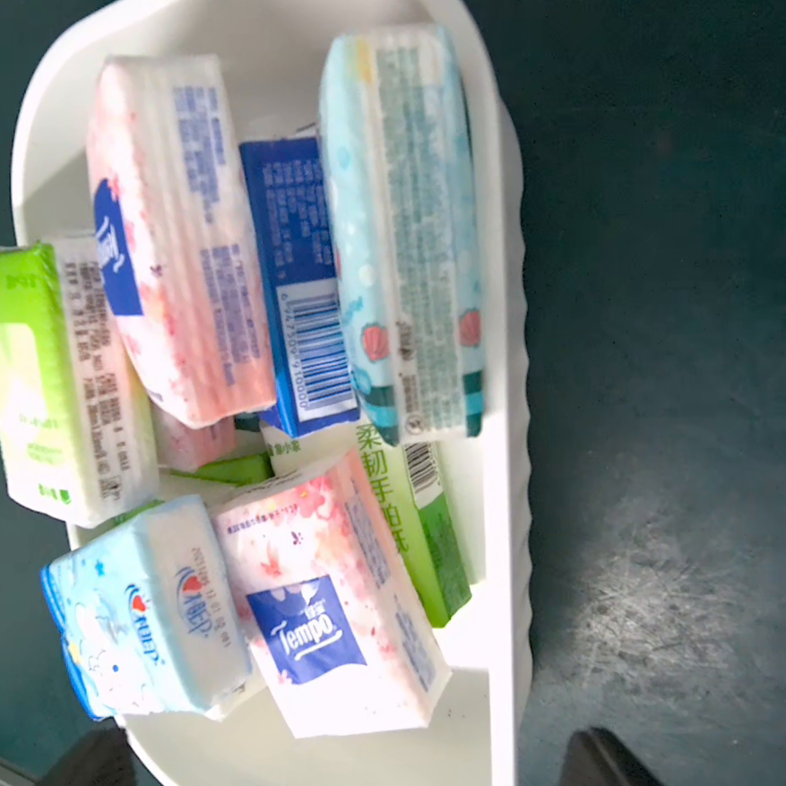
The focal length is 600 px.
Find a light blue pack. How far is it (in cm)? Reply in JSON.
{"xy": [395, 121], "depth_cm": 11.6}
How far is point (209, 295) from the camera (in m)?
0.145
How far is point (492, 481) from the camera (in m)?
0.139
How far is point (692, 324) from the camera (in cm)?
17.0
